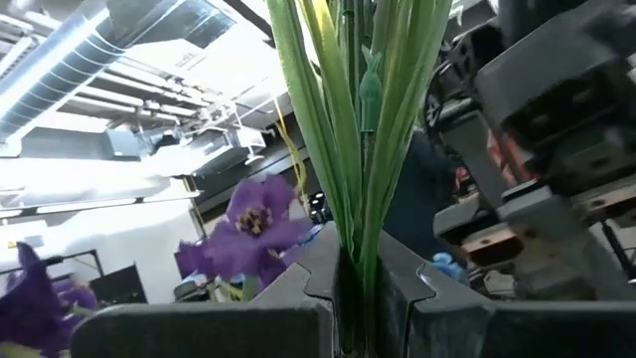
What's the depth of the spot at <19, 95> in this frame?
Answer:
That's 77.4 inches.
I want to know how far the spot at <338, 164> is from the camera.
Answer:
That's 3.3 inches.
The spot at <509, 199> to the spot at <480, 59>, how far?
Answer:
approx 4.9 inches
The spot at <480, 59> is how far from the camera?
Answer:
The spot at <480, 59> sits about 9.7 inches away.
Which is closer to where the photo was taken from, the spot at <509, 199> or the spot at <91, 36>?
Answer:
the spot at <509, 199>
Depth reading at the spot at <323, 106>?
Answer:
That's 3.2 inches.
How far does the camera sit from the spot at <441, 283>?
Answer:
It's about 2.5 inches away.
